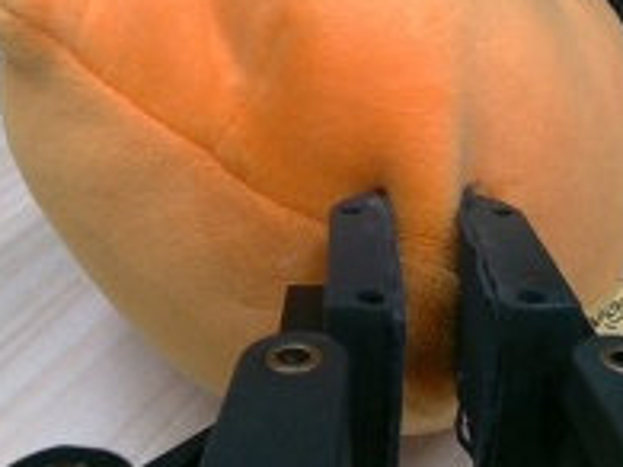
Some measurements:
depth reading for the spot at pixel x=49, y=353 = 183 mm.
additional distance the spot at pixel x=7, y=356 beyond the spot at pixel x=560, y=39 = 77 mm.
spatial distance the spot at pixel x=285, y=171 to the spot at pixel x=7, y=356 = 117 mm.
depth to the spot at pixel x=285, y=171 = 100 mm.
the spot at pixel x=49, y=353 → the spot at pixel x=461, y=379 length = 126 mm.
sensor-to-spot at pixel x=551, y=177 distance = 106 mm.
